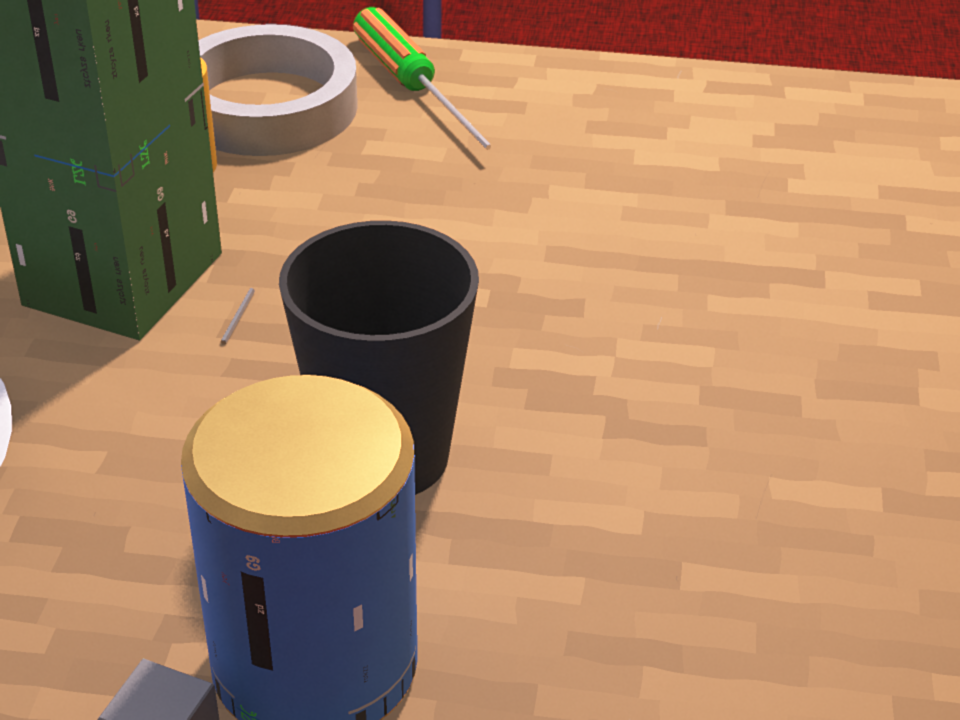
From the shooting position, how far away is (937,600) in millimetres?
604

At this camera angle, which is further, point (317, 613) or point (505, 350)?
point (505, 350)

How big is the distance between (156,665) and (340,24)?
227.0 centimetres

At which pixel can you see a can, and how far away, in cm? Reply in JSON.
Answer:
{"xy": [305, 549], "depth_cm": 48.4}

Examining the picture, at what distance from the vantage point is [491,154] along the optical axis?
2.758 feet

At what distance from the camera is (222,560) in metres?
0.497

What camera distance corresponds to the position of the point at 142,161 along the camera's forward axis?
2.222 feet

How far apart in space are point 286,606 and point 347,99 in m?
0.412

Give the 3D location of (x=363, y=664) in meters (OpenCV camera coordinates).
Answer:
(-0.039, 0.101, 0.528)

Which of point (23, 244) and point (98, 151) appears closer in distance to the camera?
point (98, 151)

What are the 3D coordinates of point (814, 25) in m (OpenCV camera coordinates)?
(0.573, -0.573, 2.725)

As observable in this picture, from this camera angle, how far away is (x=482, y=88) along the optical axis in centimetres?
89.3

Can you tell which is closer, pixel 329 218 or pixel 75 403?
pixel 75 403

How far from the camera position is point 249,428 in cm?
51.0

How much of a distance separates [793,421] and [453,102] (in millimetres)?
301

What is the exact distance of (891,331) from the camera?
73.0 centimetres

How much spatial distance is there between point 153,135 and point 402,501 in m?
0.255

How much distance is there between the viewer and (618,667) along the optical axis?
1.894 ft
